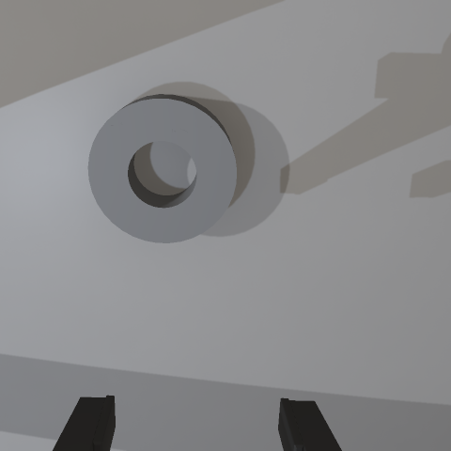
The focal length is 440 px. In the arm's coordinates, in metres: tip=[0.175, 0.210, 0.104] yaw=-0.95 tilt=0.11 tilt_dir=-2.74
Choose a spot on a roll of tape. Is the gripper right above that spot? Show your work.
Roll of tape: at (149, 206)
Spot straight below the gripper: (201, 231)
Offset right in the picture ~ -0.024 m
Offset up in the picture ~ 0.021 m
Picture right, in the arm's axes = (cos(yaw), sin(yaw)) = (cos(-0.95), sin(-0.95)) = (0.582, -0.813)
Picture up, in the arm's axes = (-sin(yaw), cos(yaw)) = (0.813, 0.582)
Move = offset right * picture right + offset up * picture up = -0.024 * (0.582, -0.813) + 0.021 * (0.813, 0.582) = (0.003, 0.032) m
Target = tip + move = (0.175, 0.210) + (0.003, 0.032) = (0.178, 0.242) m
Length of the move = sqrt(0.003**2 + 0.032**2) = 0.032 m
Lined up (within 0.02 m)? 0.032 >= 0.02, so no
